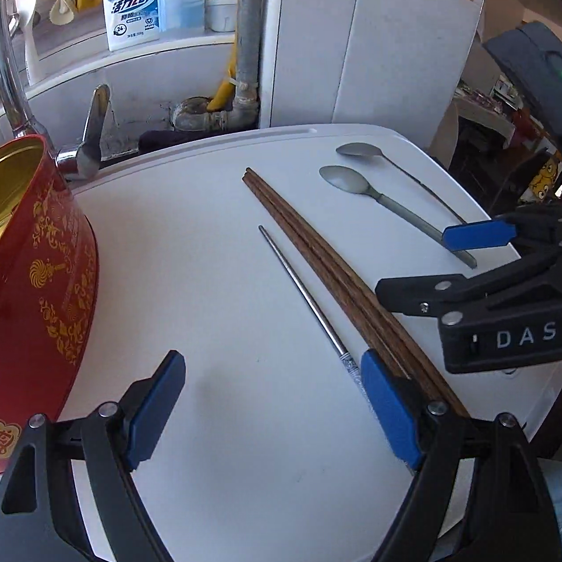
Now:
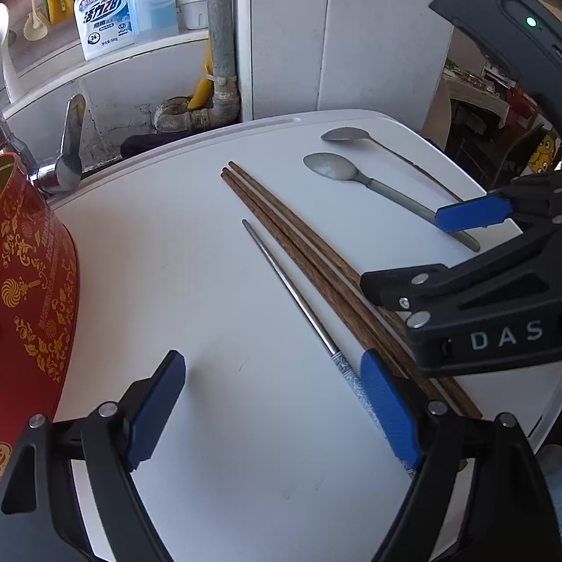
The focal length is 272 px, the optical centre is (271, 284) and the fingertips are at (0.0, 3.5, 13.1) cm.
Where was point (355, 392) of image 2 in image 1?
[361, 391]
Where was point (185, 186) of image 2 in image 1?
[206, 186]
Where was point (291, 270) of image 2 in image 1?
[305, 275]
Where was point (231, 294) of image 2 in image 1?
[248, 294]
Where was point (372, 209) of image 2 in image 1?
[381, 223]
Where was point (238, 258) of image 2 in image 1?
[255, 260]
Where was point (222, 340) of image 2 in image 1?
[233, 339]
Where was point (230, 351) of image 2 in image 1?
[242, 350]
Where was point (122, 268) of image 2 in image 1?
[142, 260]
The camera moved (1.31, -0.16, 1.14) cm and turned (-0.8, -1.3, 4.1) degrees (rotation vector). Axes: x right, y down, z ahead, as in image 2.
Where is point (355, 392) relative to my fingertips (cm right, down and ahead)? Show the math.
Same point in image 1: (361, 391)
Lens distortion: noticeable, but triangulation still works here
With the camera's turn undone = (361, 391) rotated by (0.8, 1.3, -4.1) degrees = (375, 381)
Parallax in x = 375 - 355 = 20 px
Pixels from centre = 375 - 271 = 104 px
Depth = (focal length * move right - pixels from centre * move ahead) / parallax = (272 * 1.31 - 104 * 1.14) / 20 = (356.32 - 118.56) / 20 = 237.76 / 20 = 11.9 cm
Right of the camera: about 4.0 cm
Down from the camera: about 5.1 cm
Offset = (right, down, depth) - fingertips = (4.0, 5.1, 11.9) - (0.0, 3.5, 13.1) = (4.0, 1.6, -1.2) cm
Would closing now pinch that exact spot? maybe
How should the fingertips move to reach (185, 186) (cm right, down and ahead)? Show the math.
Same point in image 1: (206, 186)
Lens distortion: too large to triangulate
Depth: about 19.9 cm
Right of the camera: about -6.9 cm
Down from the camera: about -7.8 cm
Offset = (right, down, depth) - fingertips = (-6.9, -7.8, 19.9) - (0.0, 3.5, 13.1) = (-6.9, -11.3, 6.8) cm
Would closing now pinch that exact spot? no
